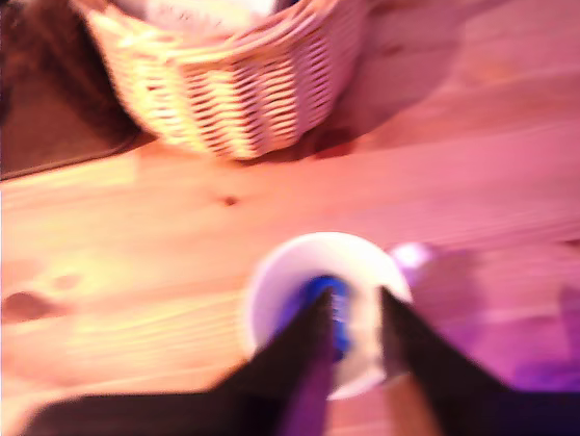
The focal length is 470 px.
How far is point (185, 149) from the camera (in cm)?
34.5
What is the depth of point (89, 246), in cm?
34.6
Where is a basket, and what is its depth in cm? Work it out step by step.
Position in the image: (241, 94)
Edge pixels: (101, 50), (359, 50)
Apparent size = 359 - 101 = 258 px
Real size ≈ 16.8 cm
Depth = focal length · real size / apparent size = 470 · 16.8 / 258 = 30.6 cm
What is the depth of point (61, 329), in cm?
32.0
